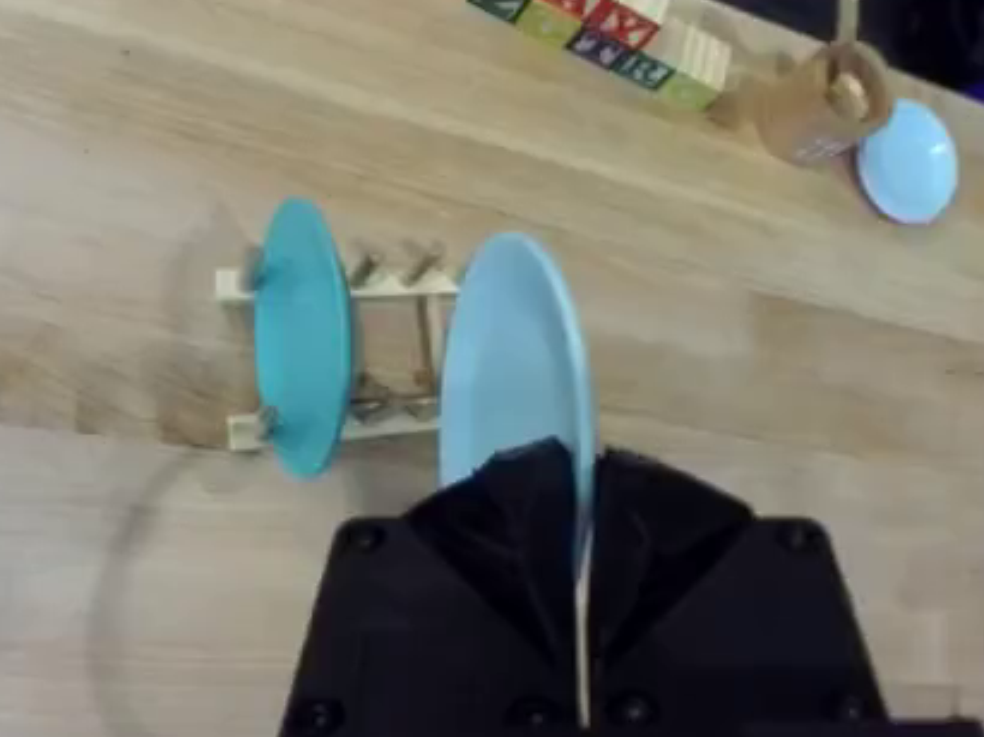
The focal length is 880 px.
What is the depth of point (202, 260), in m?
0.41
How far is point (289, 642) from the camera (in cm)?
40.7
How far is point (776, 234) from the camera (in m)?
0.54
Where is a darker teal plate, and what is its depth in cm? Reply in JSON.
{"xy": [301, 337], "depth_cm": 35.6}
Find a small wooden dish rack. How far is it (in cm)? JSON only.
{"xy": [394, 346], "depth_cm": 44.0}
